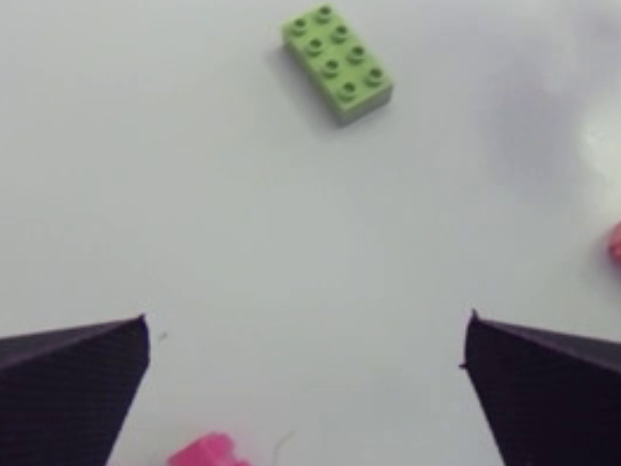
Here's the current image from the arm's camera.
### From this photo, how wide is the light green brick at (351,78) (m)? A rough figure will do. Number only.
0.03

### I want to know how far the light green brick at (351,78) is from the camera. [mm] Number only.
269

